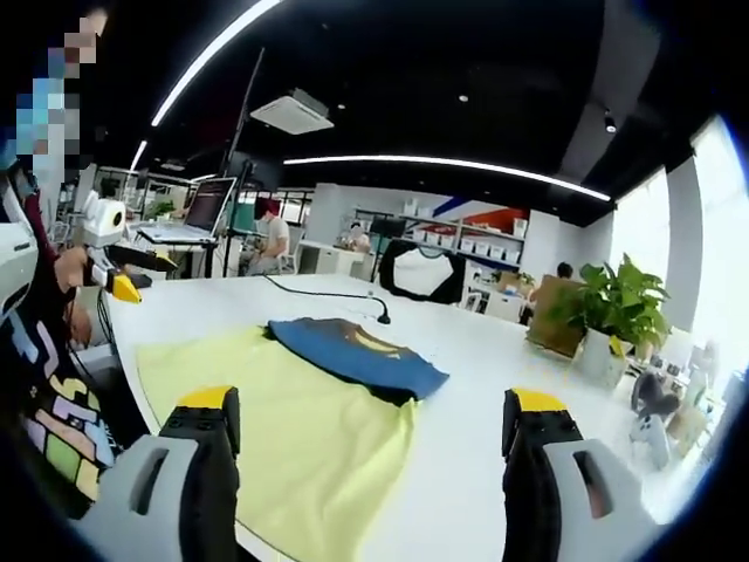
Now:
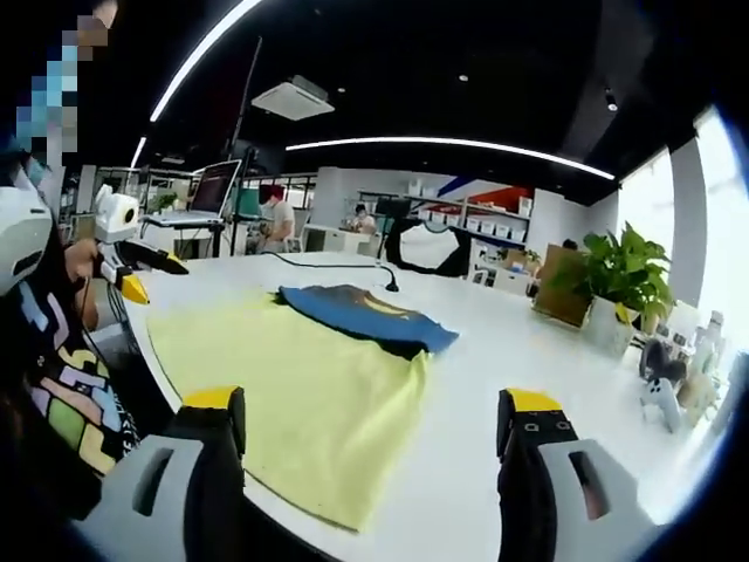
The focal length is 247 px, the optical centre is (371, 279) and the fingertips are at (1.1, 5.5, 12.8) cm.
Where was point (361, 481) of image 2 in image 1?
[347, 535]
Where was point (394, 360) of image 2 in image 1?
[383, 406]
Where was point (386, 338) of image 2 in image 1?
[375, 384]
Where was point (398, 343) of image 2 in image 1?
[387, 390]
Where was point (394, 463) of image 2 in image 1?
[379, 518]
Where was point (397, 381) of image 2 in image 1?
[385, 430]
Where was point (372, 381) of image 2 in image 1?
[359, 429]
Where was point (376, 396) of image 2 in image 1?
[363, 446]
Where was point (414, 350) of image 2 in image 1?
[404, 398]
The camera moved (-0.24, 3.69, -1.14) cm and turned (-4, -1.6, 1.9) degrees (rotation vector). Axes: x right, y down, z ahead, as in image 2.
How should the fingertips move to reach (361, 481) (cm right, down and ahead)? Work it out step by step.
In image 1: (347, 535)
Lens distortion: too large to triangulate
Estimated depth ≈ 12.9 cm
Right of the camera ≈ -0.7 cm
Down from the camera ≈ 14.0 cm
Offset = (right, down, depth) − fingertips = (-0.7, 14.0, 12.9) − (1.1, 5.5, 12.8) = (-1.8, 8.5, 0.1) cm
Between the fingers? no
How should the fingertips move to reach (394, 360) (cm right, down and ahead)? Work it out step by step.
In image 1: (383, 406)
Lens distortion: too large to triangulate
Estimated depth ≈ 30.1 cm
Right of the camera ≈ 2.9 cm
Down from the camera ≈ 10.2 cm
Offset = (right, down, depth) − fingertips = (2.9, 10.2, 30.1) − (1.1, 5.5, 12.8) = (1.8, 4.7, 17.3) cm
Between the fingers? no
